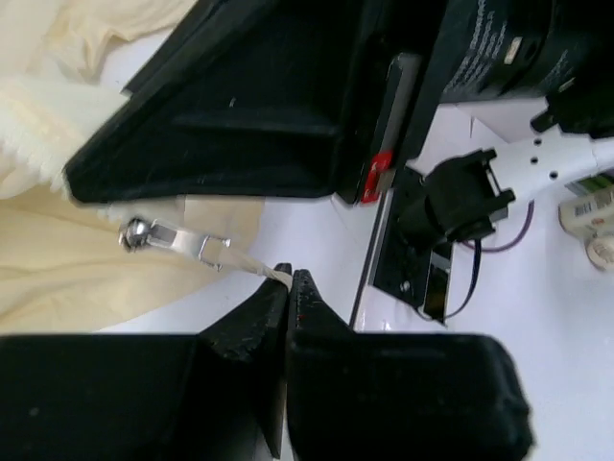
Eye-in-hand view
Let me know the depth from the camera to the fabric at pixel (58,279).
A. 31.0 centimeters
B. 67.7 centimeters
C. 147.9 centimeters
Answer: A
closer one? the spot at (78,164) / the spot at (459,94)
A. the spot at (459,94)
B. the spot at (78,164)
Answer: B
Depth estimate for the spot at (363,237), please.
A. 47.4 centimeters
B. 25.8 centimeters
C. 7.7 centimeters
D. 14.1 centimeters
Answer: A
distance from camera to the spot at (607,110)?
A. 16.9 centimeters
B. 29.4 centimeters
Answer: A
